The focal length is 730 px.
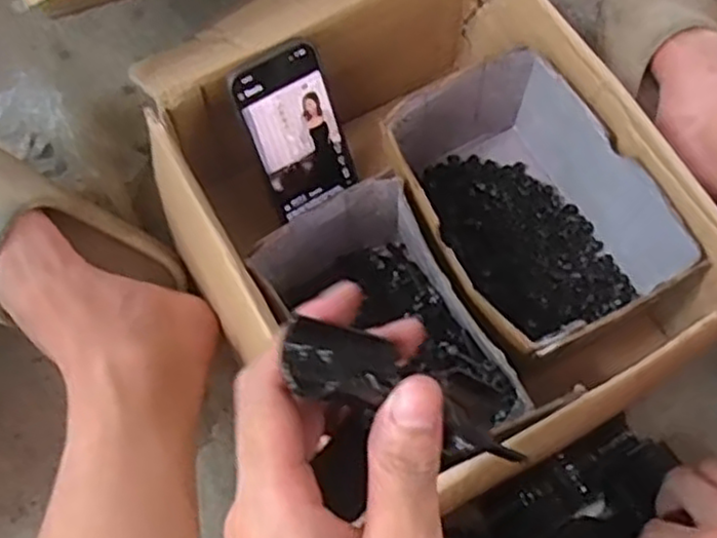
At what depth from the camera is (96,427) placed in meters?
0.431

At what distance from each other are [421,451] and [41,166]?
44.6 cm

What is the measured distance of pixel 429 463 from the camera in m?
0.228

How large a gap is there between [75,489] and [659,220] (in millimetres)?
420

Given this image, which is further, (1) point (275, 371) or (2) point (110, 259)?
(2) point (110, 259)

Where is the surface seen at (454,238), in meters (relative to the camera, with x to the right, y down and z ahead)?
(0.076, -0.024, 0.578)

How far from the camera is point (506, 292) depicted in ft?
1.878

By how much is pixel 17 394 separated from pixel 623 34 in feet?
1.875

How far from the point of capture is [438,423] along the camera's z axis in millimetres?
230

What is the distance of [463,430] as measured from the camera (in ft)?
0.972

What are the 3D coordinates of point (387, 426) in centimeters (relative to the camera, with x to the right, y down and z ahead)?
(0.9, 4.9, 22.7)

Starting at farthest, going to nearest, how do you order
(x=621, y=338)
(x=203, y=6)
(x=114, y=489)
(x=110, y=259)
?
(x=203, y=6) → (x=621, y=338) → (x=110, y=259) → (x=114, y=489)

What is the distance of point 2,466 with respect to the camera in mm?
533

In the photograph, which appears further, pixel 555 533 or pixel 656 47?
pixel 656 47

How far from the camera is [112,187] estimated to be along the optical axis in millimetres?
567

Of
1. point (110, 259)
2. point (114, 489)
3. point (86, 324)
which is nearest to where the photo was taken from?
point (114, 489)

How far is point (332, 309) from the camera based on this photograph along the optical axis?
9.70 inches

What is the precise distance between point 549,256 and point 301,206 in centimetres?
20.3

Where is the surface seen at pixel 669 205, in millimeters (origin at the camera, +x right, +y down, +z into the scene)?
(216, -44, 510)

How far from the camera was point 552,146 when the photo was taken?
0.600 metres

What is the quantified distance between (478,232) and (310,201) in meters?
0.136

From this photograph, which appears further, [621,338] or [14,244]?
[621,338]

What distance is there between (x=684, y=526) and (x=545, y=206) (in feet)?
0.863
